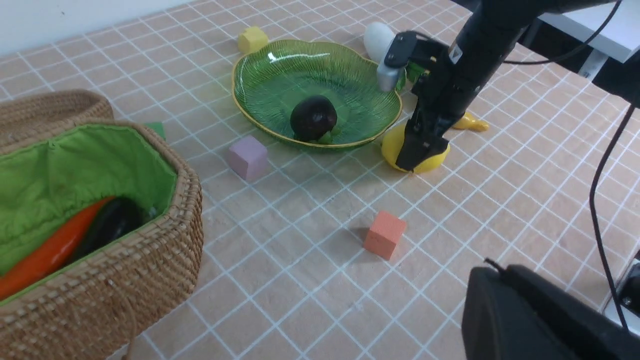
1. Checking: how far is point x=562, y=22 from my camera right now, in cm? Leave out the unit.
112.5
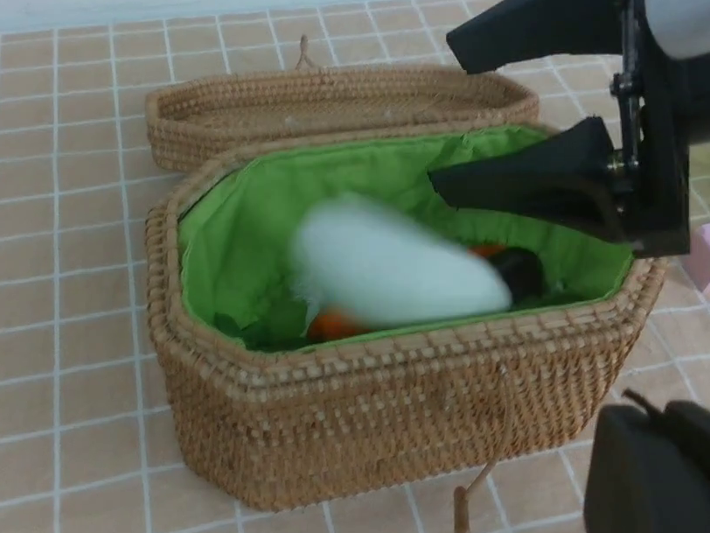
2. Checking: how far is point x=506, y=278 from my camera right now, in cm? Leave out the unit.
46.8
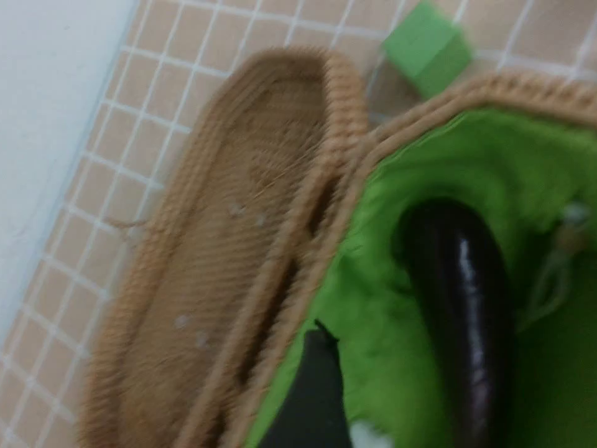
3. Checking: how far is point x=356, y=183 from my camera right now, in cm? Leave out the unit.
21.9
